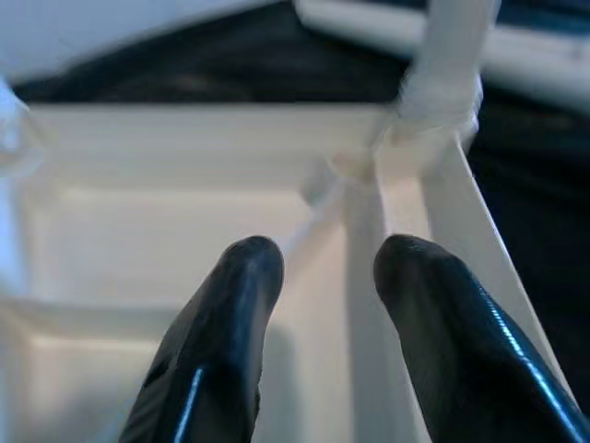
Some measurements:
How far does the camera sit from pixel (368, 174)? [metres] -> 0.22 m.
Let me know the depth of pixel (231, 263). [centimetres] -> 8 cm.
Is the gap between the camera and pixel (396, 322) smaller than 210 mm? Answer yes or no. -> Yes.
